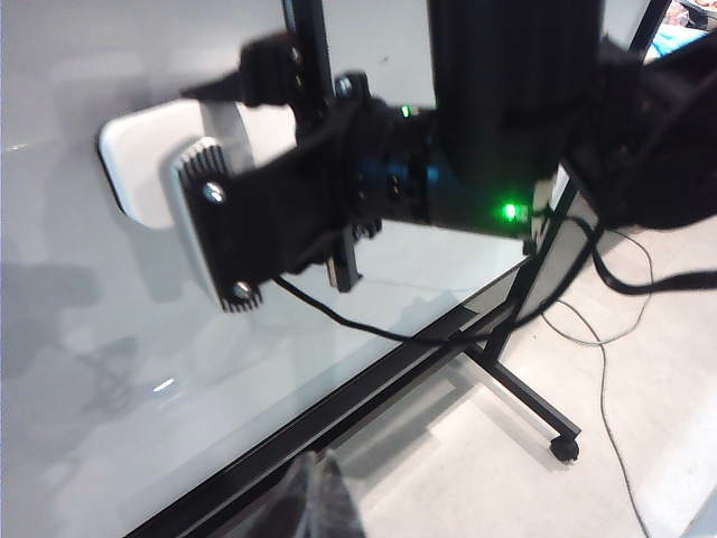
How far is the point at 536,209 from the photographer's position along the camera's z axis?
0.23m

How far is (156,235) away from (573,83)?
281 millimetres

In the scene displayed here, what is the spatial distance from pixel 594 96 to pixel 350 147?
4.26 inches

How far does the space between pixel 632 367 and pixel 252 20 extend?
1598mm

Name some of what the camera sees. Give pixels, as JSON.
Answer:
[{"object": "eraser", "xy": [140, 168]}]

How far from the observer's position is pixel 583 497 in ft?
4.07

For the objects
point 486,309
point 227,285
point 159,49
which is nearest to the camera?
point 227,285

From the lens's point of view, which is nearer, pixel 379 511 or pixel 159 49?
pixel 159 49

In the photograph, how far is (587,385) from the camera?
4.902 feet

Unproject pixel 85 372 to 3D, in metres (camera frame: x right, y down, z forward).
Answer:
(-0.208, 0.075, 0.377)

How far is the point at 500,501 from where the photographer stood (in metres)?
1.21

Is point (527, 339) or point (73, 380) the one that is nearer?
point (73, 380)

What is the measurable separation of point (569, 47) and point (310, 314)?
41.0 cm

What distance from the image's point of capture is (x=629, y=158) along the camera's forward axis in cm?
22.0

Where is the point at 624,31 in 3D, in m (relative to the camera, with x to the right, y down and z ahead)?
(0.332, -0.309, 0.661)

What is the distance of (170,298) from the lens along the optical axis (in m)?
0.40

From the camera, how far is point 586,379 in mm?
1512

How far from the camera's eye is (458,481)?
122.8 centimetres
